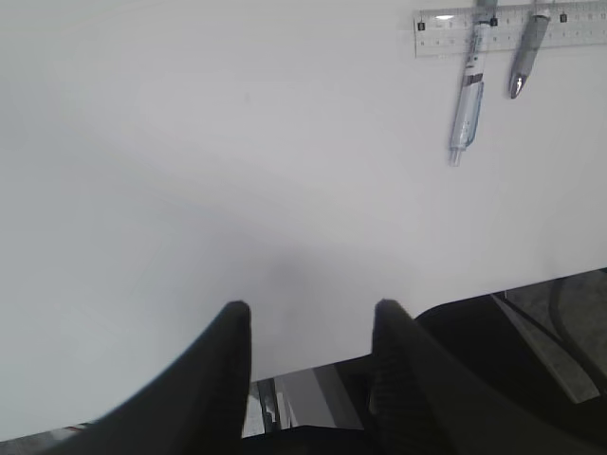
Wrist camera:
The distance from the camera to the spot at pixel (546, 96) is 30.3 cm.
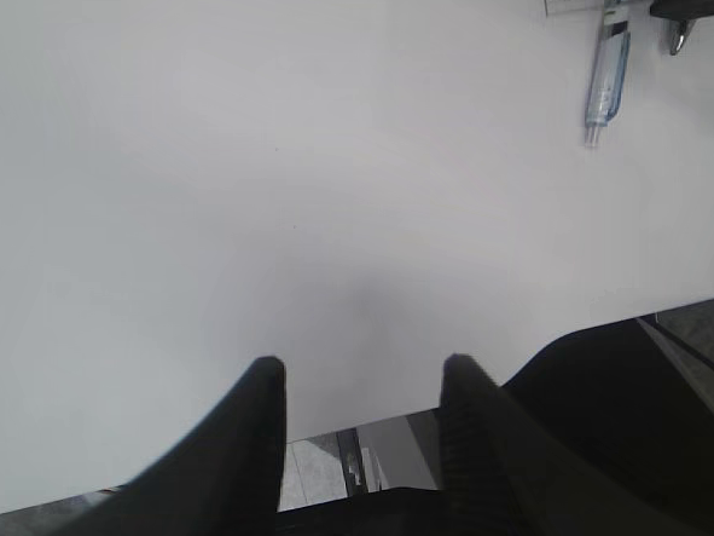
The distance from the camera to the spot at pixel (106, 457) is 30.3 cm.
